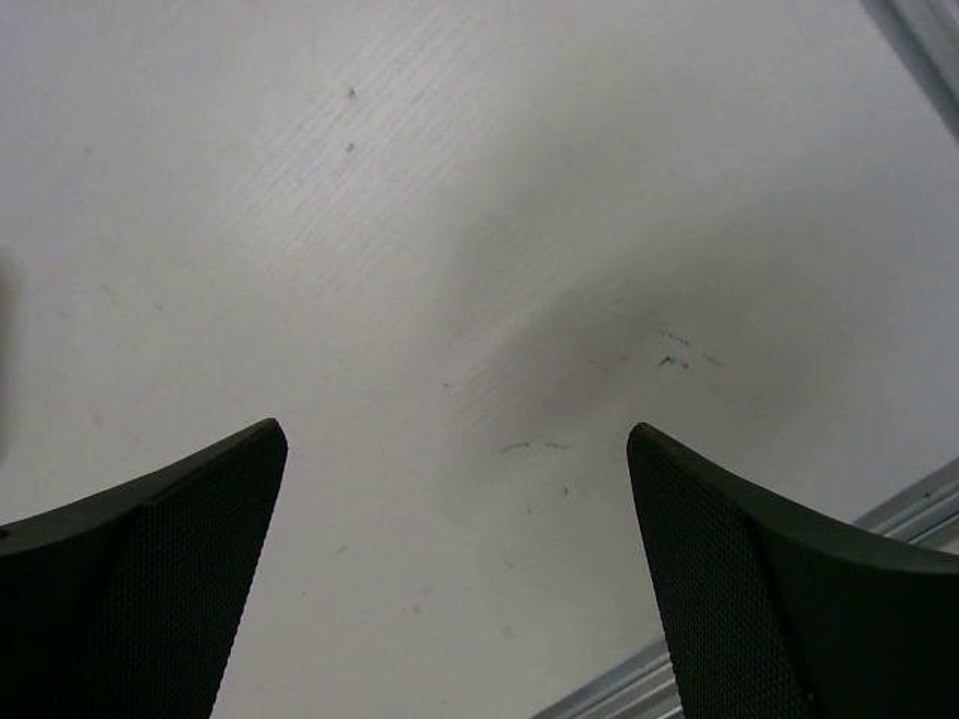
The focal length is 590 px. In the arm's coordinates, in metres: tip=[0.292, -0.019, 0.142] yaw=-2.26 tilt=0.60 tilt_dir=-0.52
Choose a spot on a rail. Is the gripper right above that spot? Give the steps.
Rail: pixel (913, 29)
Where the gripper would land: (500, 317)
Gap right in the picture ≈ 0.159 m
Gap up in the picture ≈ 0.121 m
Picture right, in the arm's axes = (cos(yaw), sin(yaw)) = (cos(-2.26), sin(-2.26)) = (-0.636, -0.772)
Picture up, in the arm's axes = (-sin(yaw), cos(yaw)) = (0.772, -0.636)
Move = gap right × picture right + gap up × picture up = 0.159 × (-0.636, -0.772) + 0.121 × (0.772, -0.636) = (-0.008, -0.200) m
New position = tip + move = (0.292, -0.019) + (-0.008, -0.200) = (0.284, -0.219) m
Distance to move = √((-0.008)² + (-0.200)²) = 0.200 m
Lined up (within 0.02 m)? 0.200 ≥ 0.02, so no
